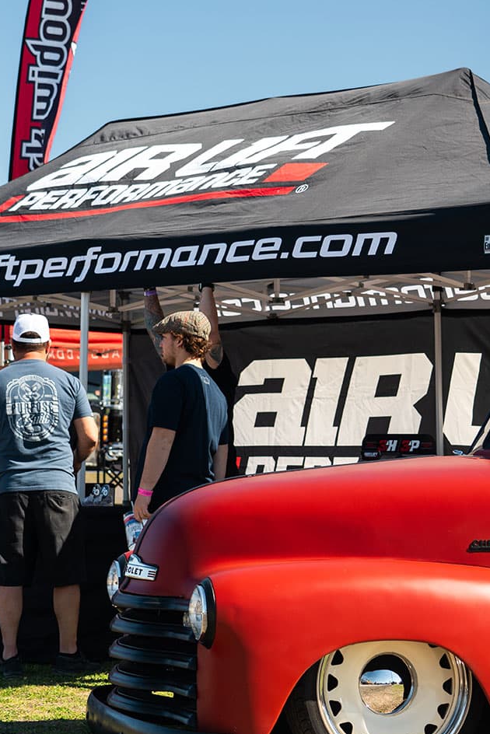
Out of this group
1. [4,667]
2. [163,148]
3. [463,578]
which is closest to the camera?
[463,578]

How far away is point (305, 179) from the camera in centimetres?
1073

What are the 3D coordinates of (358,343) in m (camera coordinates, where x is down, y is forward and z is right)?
(-0.24, 14.78, 1.13)

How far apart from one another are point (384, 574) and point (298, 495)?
0.51 meters

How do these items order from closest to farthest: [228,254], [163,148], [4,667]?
1. [4,667]
2. [228,254]
3. [163,148]

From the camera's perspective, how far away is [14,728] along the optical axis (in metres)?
6.84

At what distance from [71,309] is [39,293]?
4.23 meters

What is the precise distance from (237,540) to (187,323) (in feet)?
7.10

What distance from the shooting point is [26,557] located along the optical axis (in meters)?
8.34

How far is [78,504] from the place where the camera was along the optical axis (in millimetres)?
8483

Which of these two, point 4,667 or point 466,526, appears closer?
point 466,526

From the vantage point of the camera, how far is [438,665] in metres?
5.60

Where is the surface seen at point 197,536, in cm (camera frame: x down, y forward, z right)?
(66, 586, -18)

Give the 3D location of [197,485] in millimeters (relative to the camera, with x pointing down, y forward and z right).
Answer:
(590, 7457, -237)

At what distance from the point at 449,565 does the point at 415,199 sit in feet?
13.8

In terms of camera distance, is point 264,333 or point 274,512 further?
point 264,333

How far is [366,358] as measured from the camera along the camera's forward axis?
1469cm

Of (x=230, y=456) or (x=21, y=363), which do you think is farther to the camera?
(x=230, y=456)

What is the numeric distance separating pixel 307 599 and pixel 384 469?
78 centimetres

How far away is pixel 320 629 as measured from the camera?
5.45 metres

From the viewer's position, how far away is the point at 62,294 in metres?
10.8

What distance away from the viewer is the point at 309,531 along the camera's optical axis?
577 centimetres

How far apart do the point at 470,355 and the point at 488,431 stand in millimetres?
7634
